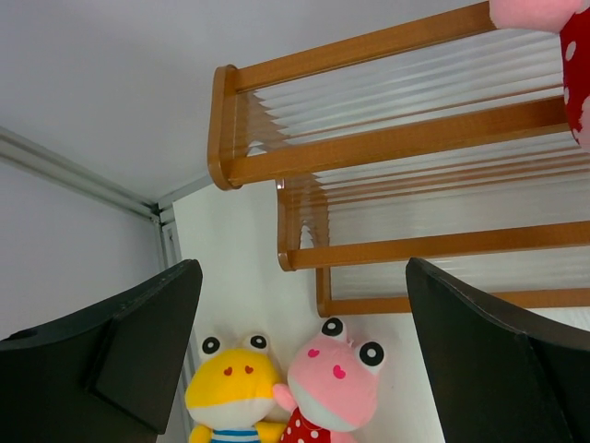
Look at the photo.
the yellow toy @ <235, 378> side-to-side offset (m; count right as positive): -0.081
